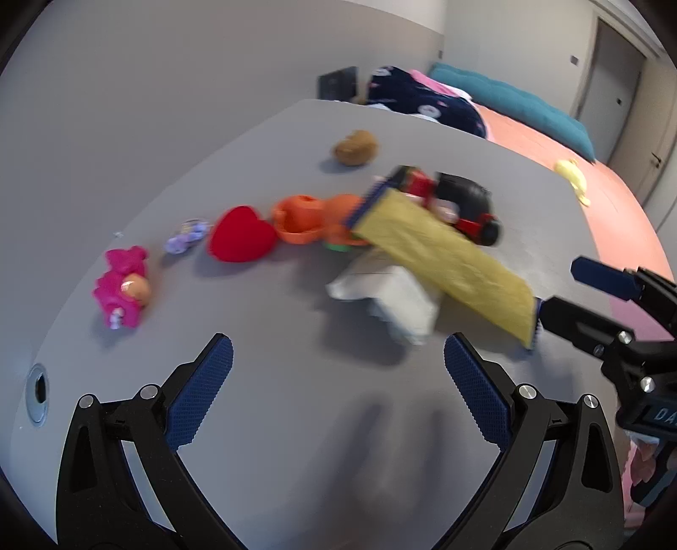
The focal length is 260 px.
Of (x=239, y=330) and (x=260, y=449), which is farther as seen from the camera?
(x=239, y=330)

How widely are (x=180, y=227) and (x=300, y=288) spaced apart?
0.130 metres

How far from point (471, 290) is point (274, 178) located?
0.655ft

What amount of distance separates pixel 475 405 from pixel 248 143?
1.127 ft

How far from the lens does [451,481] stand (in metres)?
0.093

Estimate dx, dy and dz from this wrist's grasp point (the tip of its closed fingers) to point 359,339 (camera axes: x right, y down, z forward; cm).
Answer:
(1.2, 0.5, 1.4)

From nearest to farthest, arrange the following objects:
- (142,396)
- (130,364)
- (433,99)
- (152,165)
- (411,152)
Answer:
(142,396) < (130,364) < (152,165) < (411,152) < (433,99)

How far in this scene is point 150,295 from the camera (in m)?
0.156

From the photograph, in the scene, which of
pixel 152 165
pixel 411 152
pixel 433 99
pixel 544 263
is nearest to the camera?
pixel 544 263

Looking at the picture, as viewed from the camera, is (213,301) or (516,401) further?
(213,301)

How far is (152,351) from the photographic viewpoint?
0.132m

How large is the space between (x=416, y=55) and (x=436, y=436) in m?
1.495

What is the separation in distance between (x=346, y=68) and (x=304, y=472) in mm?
664

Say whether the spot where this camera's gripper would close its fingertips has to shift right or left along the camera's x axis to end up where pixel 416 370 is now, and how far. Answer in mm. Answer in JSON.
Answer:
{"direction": "right", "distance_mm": 43}

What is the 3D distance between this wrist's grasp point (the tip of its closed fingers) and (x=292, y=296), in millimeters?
46

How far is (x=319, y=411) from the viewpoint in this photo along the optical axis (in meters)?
0.120

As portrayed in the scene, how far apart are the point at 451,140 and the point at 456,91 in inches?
52.42

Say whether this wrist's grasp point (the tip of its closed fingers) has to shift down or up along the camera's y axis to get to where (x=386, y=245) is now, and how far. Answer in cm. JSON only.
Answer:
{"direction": "up", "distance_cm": 4.9}

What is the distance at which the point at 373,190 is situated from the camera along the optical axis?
159 mm

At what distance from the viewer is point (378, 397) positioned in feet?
0.409

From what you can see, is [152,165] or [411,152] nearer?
[152,165]

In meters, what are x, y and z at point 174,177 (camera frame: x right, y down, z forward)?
(-0.189, -0.107, 0.240)

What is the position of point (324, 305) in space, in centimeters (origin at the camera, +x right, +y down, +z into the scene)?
(-0.9, 2.1, 15.7)

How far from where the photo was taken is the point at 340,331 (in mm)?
147

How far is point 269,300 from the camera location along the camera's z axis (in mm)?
158

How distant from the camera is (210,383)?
3.26 inches

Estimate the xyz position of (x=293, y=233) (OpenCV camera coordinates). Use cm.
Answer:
(-3.1, -2.5, 17.3)
